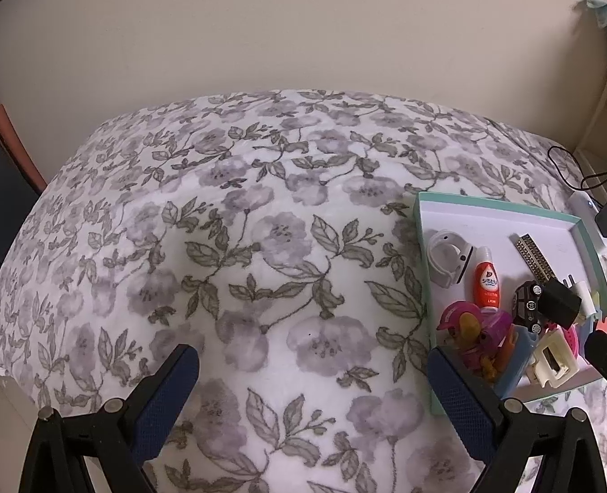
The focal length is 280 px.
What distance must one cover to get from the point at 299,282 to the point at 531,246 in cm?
28.5

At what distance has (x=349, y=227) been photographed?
0.308 meters

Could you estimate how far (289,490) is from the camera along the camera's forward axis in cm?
16.1

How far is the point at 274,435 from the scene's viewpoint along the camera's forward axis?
192 millimetres

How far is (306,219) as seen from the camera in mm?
318

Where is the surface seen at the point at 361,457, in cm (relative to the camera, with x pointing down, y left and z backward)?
(17.3, -4.7, -17.5)

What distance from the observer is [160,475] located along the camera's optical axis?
166 millimetres

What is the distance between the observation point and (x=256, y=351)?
238mm

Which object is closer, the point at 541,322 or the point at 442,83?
the point at 541,322

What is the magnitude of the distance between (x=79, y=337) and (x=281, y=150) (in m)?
0.380

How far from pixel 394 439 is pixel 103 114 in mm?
1038

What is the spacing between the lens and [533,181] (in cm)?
33.2

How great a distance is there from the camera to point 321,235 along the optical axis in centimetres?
30.4

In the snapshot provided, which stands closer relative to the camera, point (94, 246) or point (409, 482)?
point (409, 482)

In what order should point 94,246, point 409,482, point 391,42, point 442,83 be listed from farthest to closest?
point 442,83
point 391,42
point 94,246
point 409,482

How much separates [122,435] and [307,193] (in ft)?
1.049

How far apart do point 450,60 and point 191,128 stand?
0.538 m

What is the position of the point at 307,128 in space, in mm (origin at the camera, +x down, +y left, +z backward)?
(-196, -6, -427)

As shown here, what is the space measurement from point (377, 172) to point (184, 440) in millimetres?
381

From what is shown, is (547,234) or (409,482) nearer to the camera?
(409,482)

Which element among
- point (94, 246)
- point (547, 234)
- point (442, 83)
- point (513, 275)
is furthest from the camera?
point (442, 83)

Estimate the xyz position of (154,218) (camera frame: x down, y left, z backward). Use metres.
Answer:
(-0.043, 0.209, -0.346)

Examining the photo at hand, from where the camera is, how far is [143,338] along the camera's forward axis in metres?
0.250
